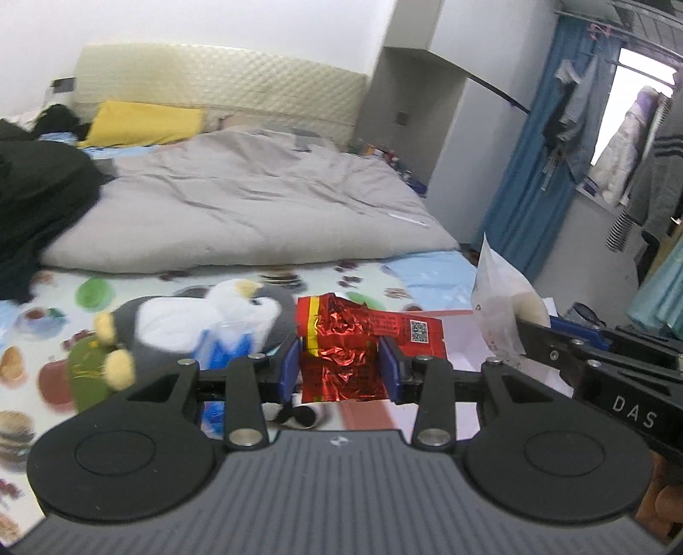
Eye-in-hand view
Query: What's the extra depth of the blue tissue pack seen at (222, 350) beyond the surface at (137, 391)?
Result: around 28.8 cm
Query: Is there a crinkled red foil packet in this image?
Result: yes
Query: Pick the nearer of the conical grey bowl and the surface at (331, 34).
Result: no conical grey bowl visible
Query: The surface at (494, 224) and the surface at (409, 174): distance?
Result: around 89.0 cm
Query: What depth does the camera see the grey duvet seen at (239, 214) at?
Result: around 72.1 cm
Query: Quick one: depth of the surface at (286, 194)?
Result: around 89.9 cm
